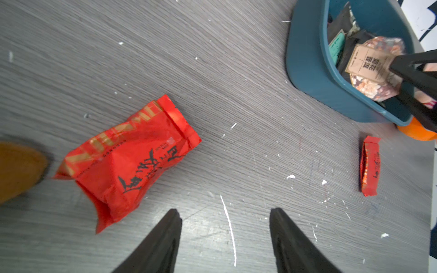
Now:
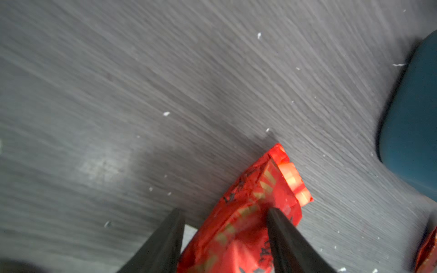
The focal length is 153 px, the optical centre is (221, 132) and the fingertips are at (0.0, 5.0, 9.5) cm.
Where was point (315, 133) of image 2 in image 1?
[234, 63]
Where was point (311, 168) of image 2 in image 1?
[238, 88]
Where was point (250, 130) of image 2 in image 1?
[183, 57]
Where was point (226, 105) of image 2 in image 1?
[162, 40]
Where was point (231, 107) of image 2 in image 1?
[166, 42]
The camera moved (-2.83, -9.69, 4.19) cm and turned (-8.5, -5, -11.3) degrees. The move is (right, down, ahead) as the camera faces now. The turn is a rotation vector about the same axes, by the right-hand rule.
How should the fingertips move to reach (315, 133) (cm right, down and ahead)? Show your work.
Match in image 1: (234, 63)
Lens distortion: small
Corrected for the turn = (234, 63) rotated by (8.5, 5, 11.3) degrees = (266, 38)
Disparity in y = 38 − 133 = -95 px
Pixels from centre = 38 − 132 = -94 px
Depth = (focal length × move down − pixels from centre × move ahead) ÷ disparity = (153 × (-9.69) − (-94) × 4.19) ÷ (-95) = (-1482.57 − (-393.86)) ÷ (-95) = -1088.71 ÷ (-95) = 11.5 cm
Right of the camera = (x − centre x) × depth ÷ focal length = (315 − 221) × 11.5 ÷ 153 = 7.1 cm
Down from the camera = (y − centre y) × depth ÷ focal length = (133 − 132) × 11.5 ÷ 153 = 0.1 cm
From the fingertips = (right, down, depth) − fingertips = (7.1, 0.1, 11.5) − (0.0, 5.0, 9.5) = (7.1, -4.9, 2.0) cm
Is that point where the fingertips would close? no
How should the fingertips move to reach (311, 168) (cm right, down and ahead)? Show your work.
Match in image 1: (238, 88)
Lens distortion: small, but non-square pixels can throw off triangulation
Depth ≈ 12.8 cm
Right of the camera ≈ 7.6 cm
Down from the camera ≈ 2.8 cm
From the fingertips = (right, down, depth) − fingertips = (7.6, 2.8, 12.8) − (0.0, 5.0, 9.5) = (7.6, -2.2, 3.3) cm
Is that point where the fingertips would close? no
